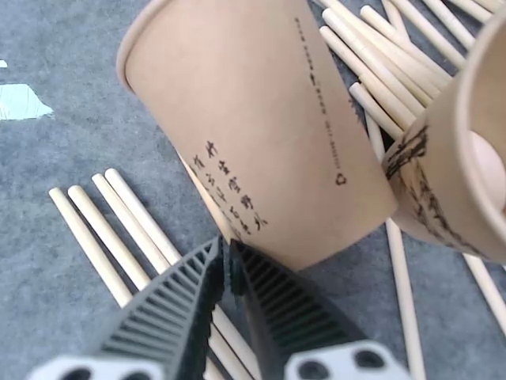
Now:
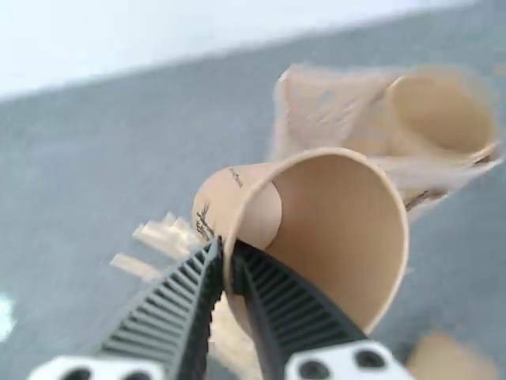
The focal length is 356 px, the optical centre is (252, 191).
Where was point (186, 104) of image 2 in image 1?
out of view
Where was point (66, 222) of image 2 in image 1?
out of view
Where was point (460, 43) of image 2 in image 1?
out of view
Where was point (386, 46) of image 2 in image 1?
out of view
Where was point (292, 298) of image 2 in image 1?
on the gripper
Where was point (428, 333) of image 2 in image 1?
out of view
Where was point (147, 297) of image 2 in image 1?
on the gripper
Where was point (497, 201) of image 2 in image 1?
out of view
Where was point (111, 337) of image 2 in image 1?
on the gripper
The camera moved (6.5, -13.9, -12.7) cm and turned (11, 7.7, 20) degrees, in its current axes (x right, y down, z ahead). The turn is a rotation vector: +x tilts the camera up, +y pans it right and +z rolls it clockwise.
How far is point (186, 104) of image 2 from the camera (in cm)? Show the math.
In image 1: out of view, so can't triangulate
Depth by eye ≈ 42.7 cm
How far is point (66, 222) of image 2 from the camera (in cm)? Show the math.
In image 1: out of view, so can't triangulate
Depth by eye ≈ 34.9 cm
